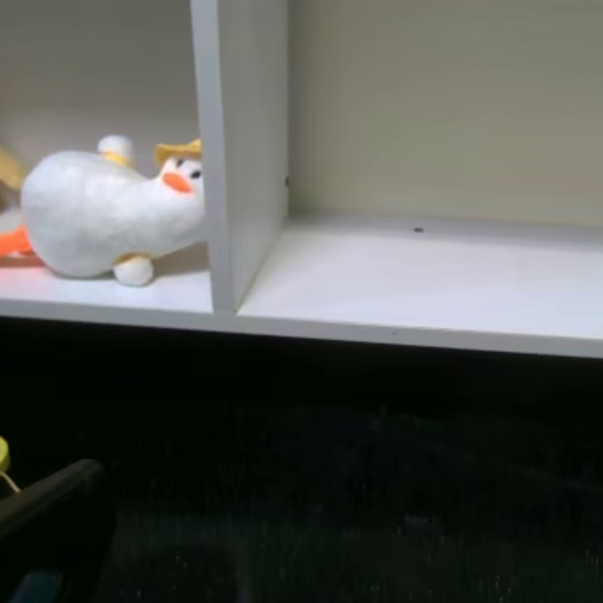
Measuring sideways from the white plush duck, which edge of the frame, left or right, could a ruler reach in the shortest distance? left
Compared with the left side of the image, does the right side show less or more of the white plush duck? less
